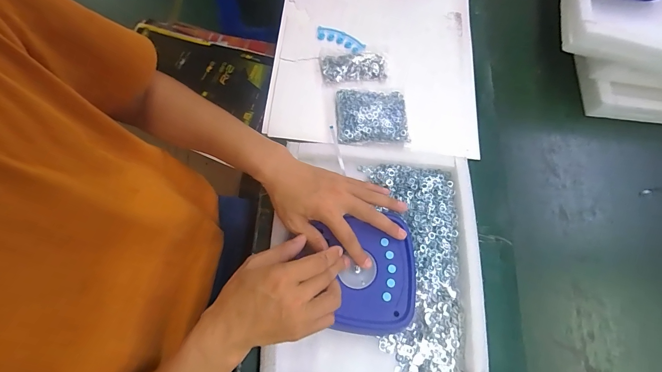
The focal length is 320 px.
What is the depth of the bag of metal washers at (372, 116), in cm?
54.8
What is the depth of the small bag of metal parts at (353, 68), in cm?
58.8
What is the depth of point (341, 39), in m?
0.611
